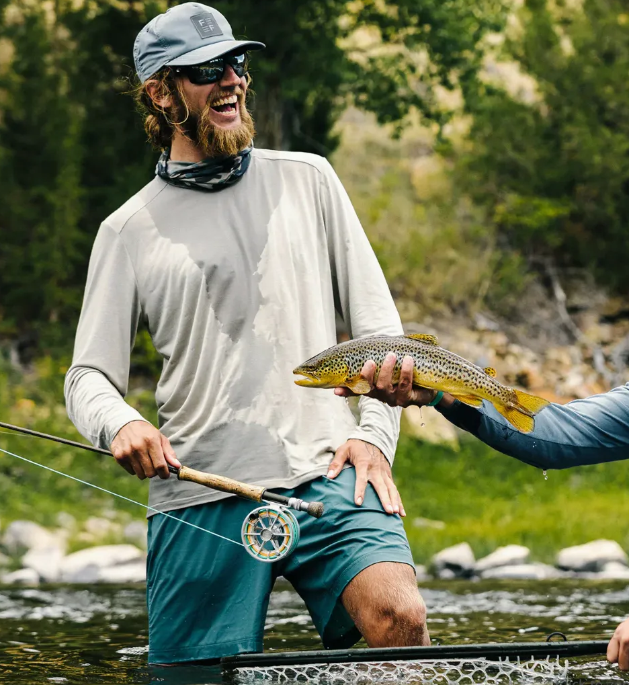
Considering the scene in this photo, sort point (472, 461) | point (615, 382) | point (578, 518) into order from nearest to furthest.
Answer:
point (578, 518), point (472, 461), point (615, 382)

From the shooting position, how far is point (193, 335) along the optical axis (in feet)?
12.6

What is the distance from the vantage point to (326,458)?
12.5 ft

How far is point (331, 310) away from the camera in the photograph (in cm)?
400

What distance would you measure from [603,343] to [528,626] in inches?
802

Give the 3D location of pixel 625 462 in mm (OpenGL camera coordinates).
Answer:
(4081, -1567, -15825)

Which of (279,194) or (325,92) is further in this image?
(325,92)

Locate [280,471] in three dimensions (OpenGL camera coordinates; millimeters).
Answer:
(-105, -401, -3752)

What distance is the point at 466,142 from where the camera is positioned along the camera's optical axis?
27.2 m

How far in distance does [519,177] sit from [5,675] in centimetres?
2284

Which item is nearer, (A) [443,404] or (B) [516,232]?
(A) [443,404]

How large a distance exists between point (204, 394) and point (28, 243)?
16937mm

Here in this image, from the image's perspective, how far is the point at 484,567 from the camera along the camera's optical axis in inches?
405

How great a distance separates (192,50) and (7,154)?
16.5 metres

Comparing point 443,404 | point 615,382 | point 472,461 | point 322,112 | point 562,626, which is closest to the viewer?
point 443,404

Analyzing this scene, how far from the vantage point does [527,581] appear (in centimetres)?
967

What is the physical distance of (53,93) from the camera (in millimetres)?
19841

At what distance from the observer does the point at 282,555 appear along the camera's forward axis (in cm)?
369

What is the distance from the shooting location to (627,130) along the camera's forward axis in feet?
86.0

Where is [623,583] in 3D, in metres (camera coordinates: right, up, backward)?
(2.34, -1.82, -9.14)

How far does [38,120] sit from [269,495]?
56.1 feet

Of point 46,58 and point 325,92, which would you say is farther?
point 46,58

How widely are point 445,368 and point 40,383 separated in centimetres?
1426
